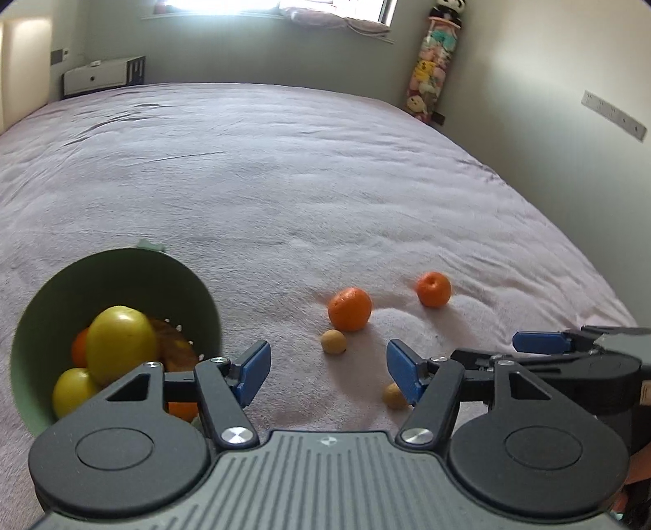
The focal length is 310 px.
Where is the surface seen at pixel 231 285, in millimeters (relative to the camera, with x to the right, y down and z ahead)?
(-104, 23, 330)

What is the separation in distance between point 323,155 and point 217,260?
16.43 inches

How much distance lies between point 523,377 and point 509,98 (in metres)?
2.109

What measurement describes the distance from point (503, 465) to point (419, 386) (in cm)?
5.2

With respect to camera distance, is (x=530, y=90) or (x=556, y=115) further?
(x=530, y=90)

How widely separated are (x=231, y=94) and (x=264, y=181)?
2.521ft

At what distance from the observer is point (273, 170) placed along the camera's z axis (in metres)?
0.563

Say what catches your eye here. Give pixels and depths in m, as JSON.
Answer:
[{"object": "green bowl", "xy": [170, 287], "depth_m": 0.248}]

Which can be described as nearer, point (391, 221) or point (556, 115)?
point (391, 221)

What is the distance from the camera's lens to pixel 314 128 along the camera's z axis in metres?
0.816

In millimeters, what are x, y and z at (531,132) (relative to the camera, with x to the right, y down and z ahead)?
(1216, -797, 1399)

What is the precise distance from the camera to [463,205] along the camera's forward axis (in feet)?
2.057

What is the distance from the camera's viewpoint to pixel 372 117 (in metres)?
1.070

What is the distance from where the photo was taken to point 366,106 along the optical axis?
49.01 inches

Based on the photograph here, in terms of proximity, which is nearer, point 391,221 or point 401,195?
point 391,221

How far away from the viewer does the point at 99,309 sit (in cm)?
23.6

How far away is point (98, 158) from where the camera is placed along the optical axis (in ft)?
1.682

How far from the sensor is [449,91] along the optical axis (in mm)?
1972
